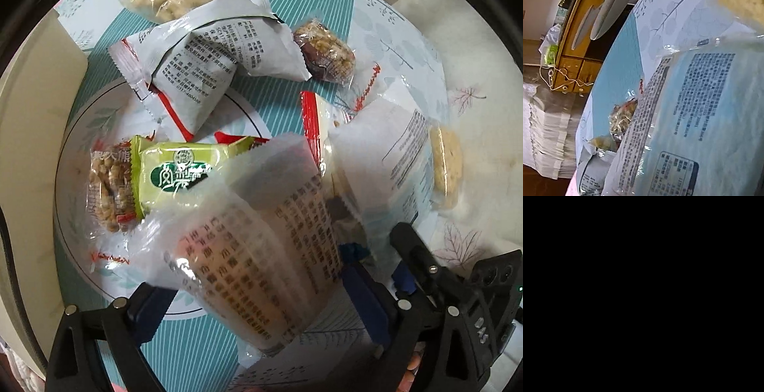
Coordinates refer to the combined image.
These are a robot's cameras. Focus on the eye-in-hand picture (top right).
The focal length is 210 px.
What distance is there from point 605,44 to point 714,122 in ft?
4.893

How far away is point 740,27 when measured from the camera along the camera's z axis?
0.460 feet

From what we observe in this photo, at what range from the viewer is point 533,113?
159.0 centimetres

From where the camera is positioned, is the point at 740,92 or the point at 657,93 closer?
the point at 740,92

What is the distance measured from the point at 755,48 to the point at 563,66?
1362mm

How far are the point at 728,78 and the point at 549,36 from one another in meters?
1.658

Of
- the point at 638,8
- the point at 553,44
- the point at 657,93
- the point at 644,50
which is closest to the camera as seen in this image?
the point at 657,93

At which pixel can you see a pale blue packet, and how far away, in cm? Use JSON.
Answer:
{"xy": [717, 134], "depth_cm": 10.0}

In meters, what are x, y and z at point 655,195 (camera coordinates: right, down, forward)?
(0.006, 0.057, 0.116)

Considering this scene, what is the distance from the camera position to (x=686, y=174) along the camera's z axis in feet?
0.347

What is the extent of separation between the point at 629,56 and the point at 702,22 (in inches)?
6.14

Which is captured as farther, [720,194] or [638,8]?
[638,8]

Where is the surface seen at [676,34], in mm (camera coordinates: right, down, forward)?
(31, -67, 213)

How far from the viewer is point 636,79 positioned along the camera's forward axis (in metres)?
0.279

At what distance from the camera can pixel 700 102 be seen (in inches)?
4.50

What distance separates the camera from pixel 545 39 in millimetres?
1494

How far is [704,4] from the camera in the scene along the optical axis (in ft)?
0.604

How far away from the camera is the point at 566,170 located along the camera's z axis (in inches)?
92.49
